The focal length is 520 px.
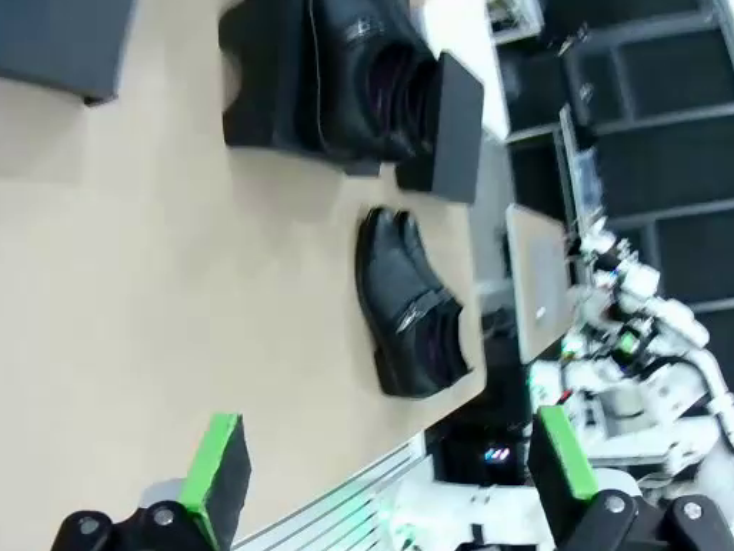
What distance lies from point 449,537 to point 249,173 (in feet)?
2.472

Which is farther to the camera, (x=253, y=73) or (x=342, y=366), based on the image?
(x=342, y=366)

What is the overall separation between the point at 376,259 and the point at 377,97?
0.819 ft

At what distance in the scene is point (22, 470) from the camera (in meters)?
0.287

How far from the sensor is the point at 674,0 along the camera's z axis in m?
3.654

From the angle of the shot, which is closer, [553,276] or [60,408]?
[60,408]

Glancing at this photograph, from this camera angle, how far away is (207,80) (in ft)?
1.621

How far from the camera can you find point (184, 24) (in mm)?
468

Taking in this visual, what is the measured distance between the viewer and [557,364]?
202.7 centimetres

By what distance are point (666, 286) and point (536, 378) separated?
2.988 meters

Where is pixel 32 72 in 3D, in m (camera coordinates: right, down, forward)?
(-0.216, -0.130, 0.265)

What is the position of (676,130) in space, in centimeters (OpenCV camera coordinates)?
(271.4, -129.3, 388.3)

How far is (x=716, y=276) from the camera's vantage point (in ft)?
12.569

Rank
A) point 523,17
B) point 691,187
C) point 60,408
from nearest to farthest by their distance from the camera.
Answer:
point 60,408, point 523,17, point 691,187

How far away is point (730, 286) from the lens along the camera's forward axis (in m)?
3.759

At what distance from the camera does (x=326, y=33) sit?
1.580ft

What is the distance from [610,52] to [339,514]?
471.0cm

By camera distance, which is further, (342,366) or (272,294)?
(342,366)

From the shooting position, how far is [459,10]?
1.314 m

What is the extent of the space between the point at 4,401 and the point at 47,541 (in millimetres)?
106

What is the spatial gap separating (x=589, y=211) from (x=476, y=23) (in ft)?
10.718

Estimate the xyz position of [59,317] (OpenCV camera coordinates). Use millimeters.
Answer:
(-228, 31, 337)

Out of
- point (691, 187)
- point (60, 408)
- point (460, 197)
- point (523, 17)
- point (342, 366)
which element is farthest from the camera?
point (691, 187)
